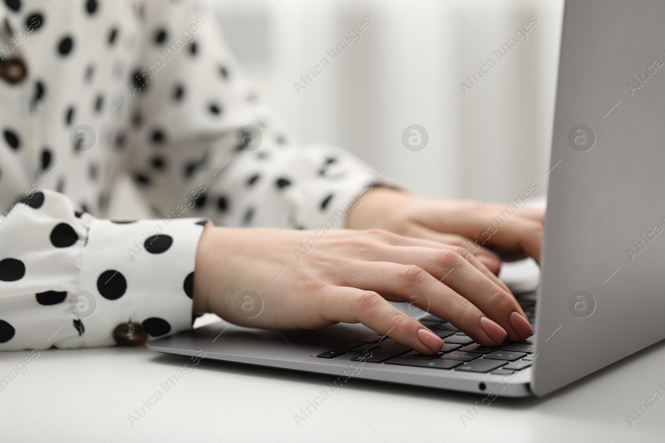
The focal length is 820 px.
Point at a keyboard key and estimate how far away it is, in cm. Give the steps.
Pixel: (425, 363)
Edge pixels: (386, 361), (461, 364)
Apparent span = √((461 - 386)² + (364 - 361)²) = 75 px
Real span ≈ 3.7 cm
Depth = focal length × real span / apparent span = 820 × 3.7 / 75 = 40.5 cm
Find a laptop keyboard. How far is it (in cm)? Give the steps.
Pixel: (448, 354)
Edge pixels: (316, 356), (534, 350)
Apparent span = √((534 - 316)² + (356 - 350)²) = 218 px
Real span ≈ 11.2 cm
Depth = focal length × real span / apparent span = 820 × 11.2 / 218 = 42.1 cm
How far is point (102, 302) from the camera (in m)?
0.49
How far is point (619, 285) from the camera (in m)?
0.41
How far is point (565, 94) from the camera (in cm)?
35.3
